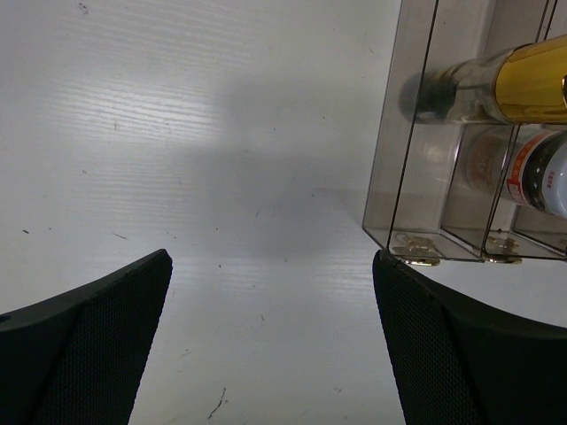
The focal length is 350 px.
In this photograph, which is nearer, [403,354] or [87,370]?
[87,370]

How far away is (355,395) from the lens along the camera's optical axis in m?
0.37

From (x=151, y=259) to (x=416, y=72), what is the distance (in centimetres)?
26.4

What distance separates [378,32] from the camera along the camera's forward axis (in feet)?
0.91

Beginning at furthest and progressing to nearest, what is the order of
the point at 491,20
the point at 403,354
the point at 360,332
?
the point at 360,332, the point at 491,20, the point at 403,354

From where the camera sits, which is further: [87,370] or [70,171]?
[70,171]

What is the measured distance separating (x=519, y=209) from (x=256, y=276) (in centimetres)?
26.6

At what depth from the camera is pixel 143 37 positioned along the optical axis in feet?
0.83

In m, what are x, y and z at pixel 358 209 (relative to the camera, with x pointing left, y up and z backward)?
(-0.067, 0.006, -0.314)

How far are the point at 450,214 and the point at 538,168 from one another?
0.10 metres

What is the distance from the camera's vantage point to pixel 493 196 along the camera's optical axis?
0.893 feet

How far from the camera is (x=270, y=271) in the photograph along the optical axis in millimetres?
317

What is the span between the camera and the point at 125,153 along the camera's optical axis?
0.27 metres

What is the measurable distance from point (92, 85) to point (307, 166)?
176 millimetres

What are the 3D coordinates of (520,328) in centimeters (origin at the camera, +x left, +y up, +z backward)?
(-4.6, -2.2, -6.7)

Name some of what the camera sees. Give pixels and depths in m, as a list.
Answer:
- rack [416, 177]: 0.314 m
- amber bottle [532, 84]: 0.162 m

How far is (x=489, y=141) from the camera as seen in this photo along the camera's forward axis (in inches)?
11.28

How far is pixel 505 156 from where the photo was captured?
0.26 m
